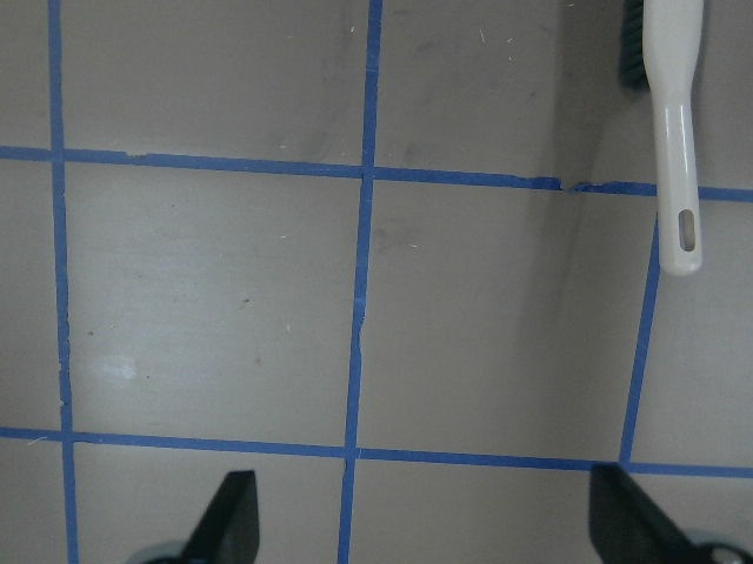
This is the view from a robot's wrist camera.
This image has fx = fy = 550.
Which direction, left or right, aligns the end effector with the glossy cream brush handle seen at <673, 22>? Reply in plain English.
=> Relative to the end effector, the glossy cream brush handle seen at <673, 22> falls on the right.
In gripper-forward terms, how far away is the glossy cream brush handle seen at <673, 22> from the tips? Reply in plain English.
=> Ignoring sideways offset, the glossy cream brush handle seen at <673, 22> is ahead of the fingertips along the tool axis by 0.22 m.
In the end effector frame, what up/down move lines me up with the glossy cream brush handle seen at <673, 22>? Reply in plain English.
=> For the arm to point straight at the glossy cream brush handle seen at <673, 22>, its up/down shift in the gripper's own frame is 0.21 m up.
